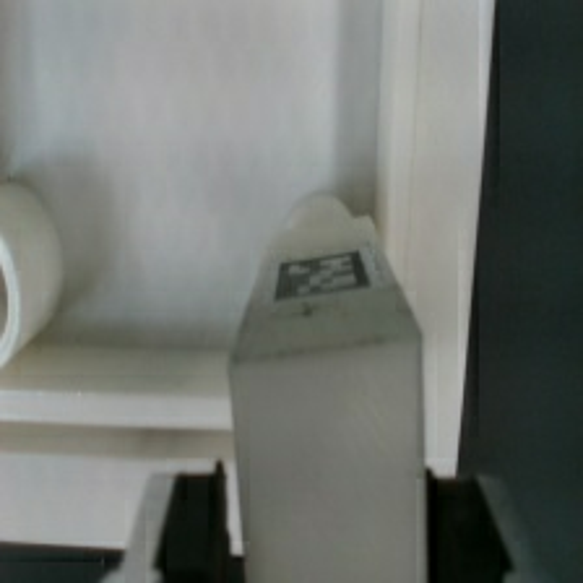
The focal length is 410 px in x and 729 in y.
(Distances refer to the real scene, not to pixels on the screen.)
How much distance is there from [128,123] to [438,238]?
0.107 m

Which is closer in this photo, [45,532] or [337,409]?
[337,409]

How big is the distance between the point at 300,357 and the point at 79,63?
0.121 meters

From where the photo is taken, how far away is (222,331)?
0.512 ft

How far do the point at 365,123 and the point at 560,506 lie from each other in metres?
0.120

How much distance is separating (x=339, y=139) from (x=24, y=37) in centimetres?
11.2

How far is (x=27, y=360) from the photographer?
0.484 ft

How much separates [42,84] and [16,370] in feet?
0.187

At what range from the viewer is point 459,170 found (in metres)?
0.121

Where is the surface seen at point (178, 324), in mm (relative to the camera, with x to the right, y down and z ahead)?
(-45, 8, 156)

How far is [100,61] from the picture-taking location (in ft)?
0.470

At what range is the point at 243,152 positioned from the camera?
14.7 cm

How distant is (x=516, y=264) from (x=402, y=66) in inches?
2.73

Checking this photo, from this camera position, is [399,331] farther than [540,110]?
No

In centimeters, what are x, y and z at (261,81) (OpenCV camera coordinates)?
(-1.2, -4.0, 14.3)

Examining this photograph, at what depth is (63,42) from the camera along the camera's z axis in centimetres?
14.3

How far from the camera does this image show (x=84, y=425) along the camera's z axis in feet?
0.447

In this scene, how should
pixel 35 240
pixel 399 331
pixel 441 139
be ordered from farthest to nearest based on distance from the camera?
pixel 35 240, pixel 441 139, pixel 399 331

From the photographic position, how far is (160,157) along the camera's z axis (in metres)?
0.148

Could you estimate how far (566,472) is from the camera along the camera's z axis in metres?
0.165

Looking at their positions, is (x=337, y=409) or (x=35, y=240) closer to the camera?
(x=337, y=409)

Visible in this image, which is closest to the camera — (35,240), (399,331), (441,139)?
(399,331)

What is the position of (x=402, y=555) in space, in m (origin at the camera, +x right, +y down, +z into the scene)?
(0.018, 0.025, 0.068)
